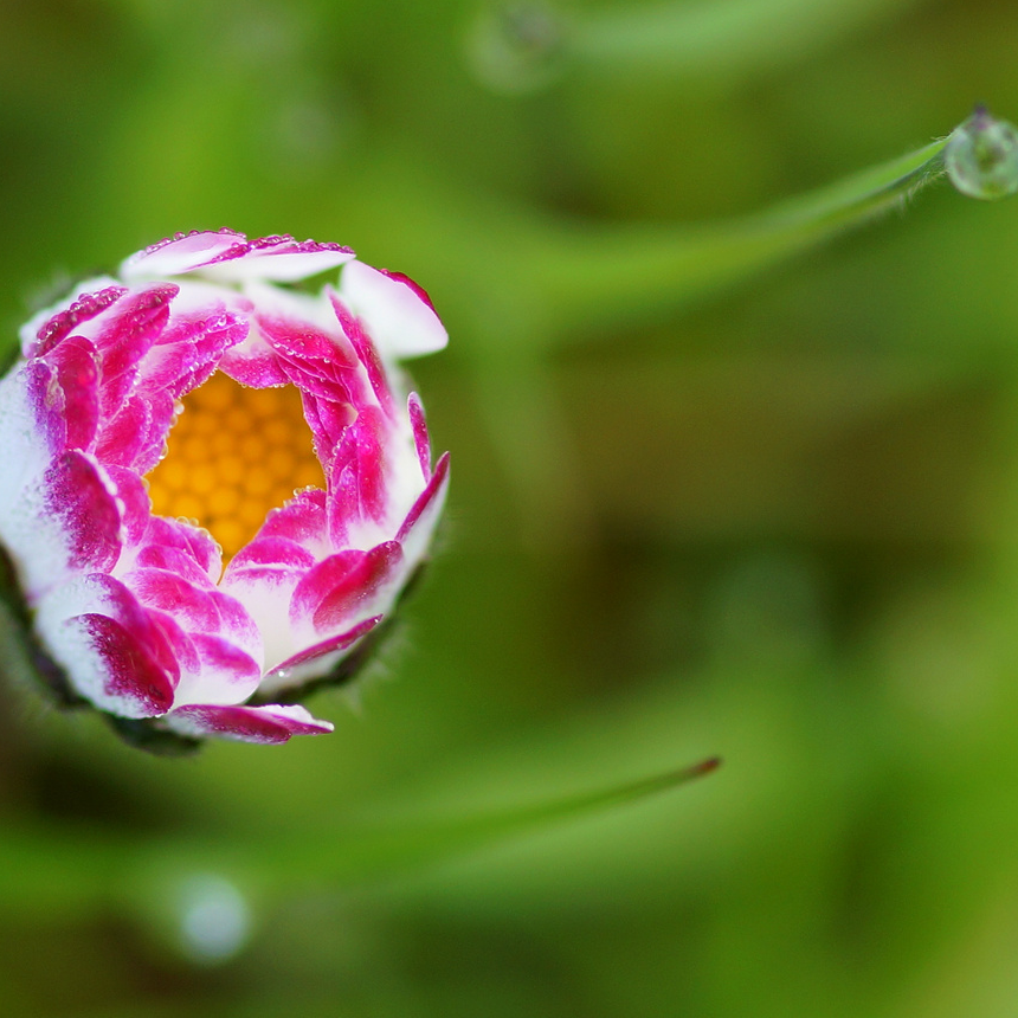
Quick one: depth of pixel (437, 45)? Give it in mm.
Depth: 92 millimetres.
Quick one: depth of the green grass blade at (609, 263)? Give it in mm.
Depth: 71 millimetres.
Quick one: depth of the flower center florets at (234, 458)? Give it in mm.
Depth: 56 millimetres.
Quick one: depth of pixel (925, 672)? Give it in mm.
Depth: 92 millimetres.
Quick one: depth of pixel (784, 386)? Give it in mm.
Depth: 97 millimetres.
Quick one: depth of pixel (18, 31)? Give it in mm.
Depth: 96 millimetres.
